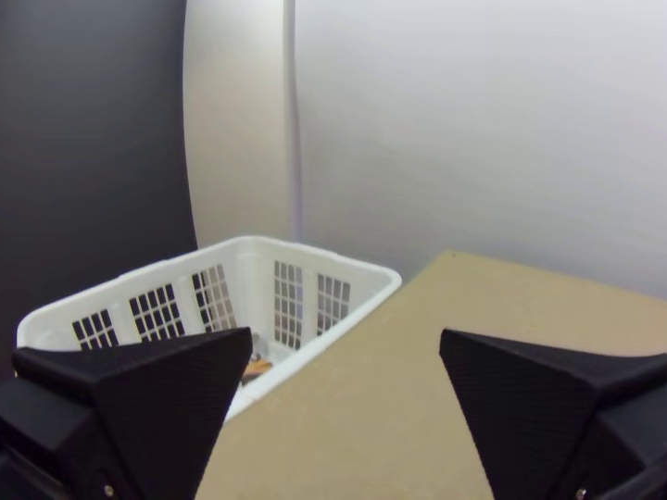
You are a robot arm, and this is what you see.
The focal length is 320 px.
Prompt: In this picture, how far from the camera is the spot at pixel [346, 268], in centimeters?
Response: ~56.6 centimeters

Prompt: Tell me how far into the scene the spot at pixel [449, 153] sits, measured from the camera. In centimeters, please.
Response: ~57.4 centimeters

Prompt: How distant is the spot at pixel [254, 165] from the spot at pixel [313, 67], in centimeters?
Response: ~33.2 centimeters

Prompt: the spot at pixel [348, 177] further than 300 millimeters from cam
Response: yep

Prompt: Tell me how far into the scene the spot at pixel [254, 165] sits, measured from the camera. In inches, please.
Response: ~34.7 inches

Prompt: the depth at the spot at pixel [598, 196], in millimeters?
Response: ~418 millimeters

